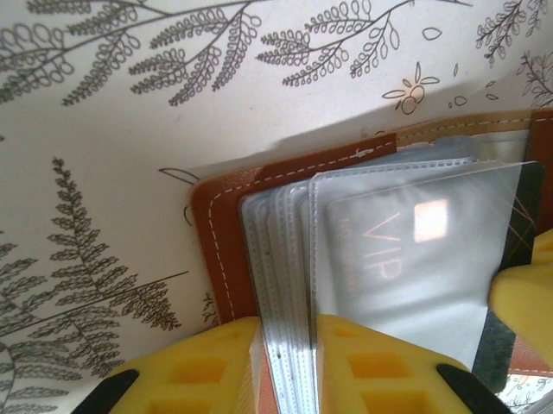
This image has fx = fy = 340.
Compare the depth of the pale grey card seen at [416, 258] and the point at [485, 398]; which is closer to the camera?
point at [485, 398]

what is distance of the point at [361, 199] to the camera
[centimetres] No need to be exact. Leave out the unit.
9

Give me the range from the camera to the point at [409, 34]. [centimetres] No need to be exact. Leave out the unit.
9

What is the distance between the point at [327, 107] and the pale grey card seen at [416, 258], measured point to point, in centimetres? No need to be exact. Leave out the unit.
5

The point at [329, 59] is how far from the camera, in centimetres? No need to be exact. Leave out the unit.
8

